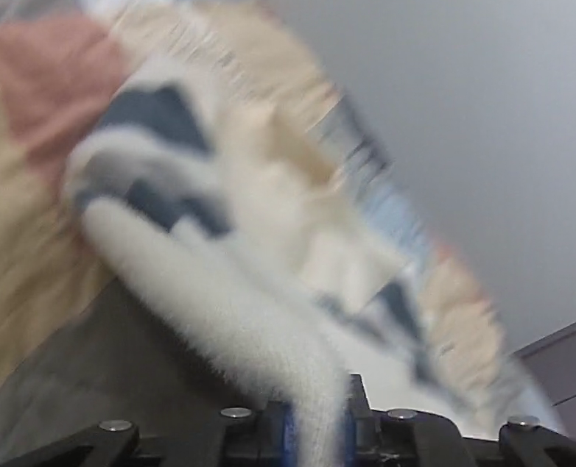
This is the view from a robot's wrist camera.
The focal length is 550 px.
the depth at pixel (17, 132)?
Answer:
0.37 meters
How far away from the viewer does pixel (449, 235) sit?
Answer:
2.07 meters
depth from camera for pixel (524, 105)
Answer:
1.78 meters
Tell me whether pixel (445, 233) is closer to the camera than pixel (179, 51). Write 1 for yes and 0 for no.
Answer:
0
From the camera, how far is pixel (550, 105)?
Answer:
1.74 meters
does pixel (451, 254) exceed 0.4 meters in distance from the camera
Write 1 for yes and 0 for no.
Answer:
1
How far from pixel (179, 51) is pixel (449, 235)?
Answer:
1.65 meters
